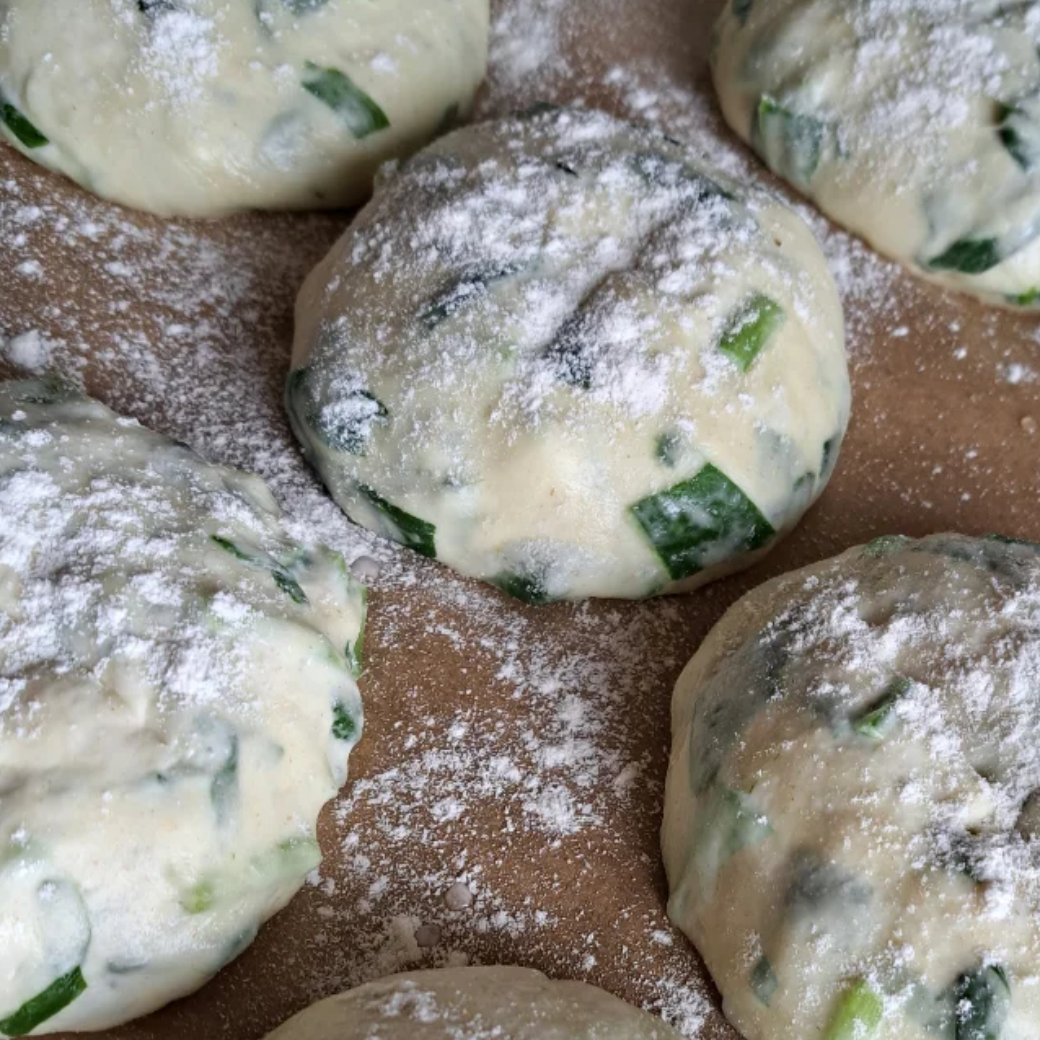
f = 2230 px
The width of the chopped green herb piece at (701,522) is 0.014 m.
